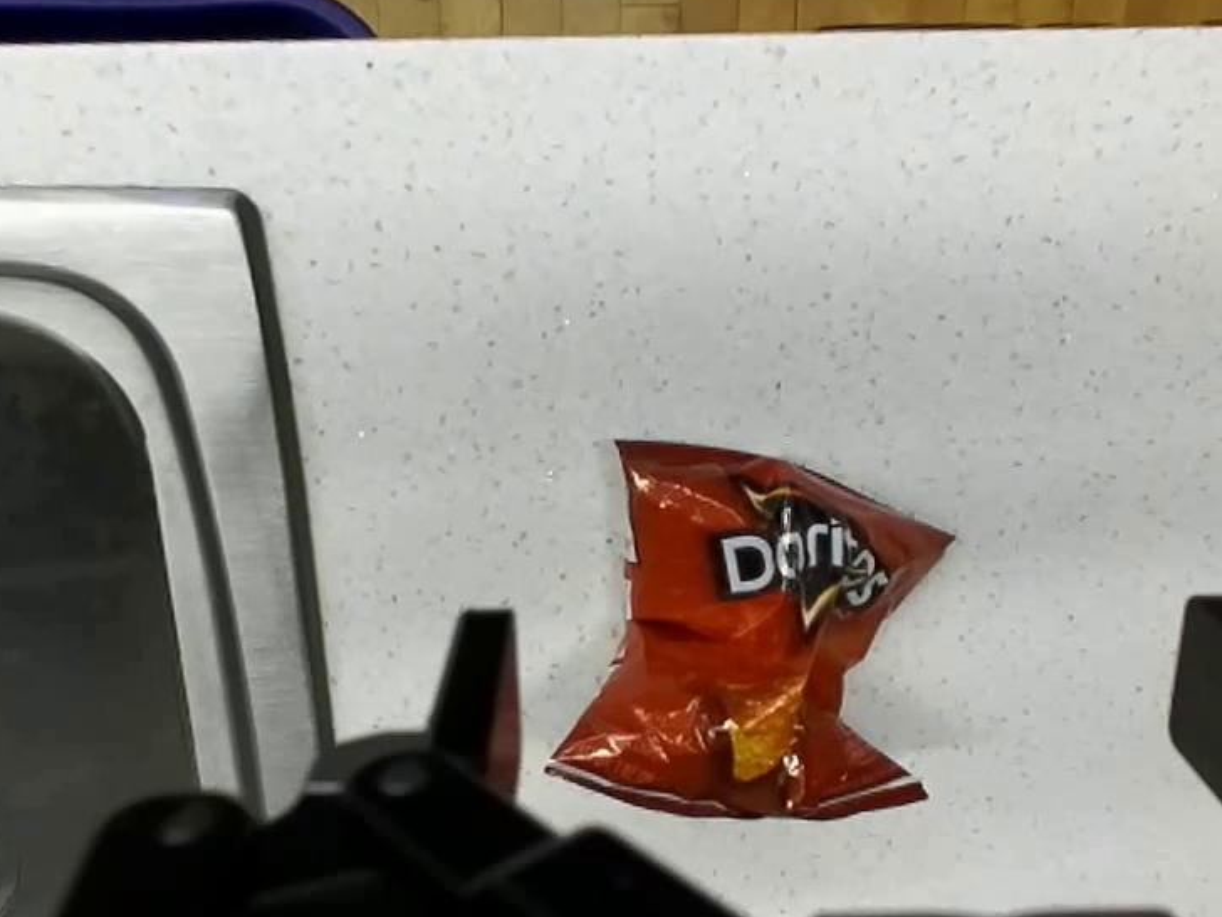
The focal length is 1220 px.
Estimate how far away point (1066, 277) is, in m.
0.434
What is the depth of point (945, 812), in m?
0.513
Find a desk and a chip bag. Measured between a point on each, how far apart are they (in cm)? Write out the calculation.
Desk: at (1125, 308), depth ≈ 44.1 cm
Chip bag: at (742, 647), depth ≈ 41.5 cm
Difference in the image plane ≈ 18.4 cm
Depth difference = 44.1 − 41.5 = 2.6 cm
Straight-line distance = √(difference in the image plane² + depth difference²) = √(18.4² + 2.6²) = 18.6 cm
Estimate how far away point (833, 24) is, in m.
1.266
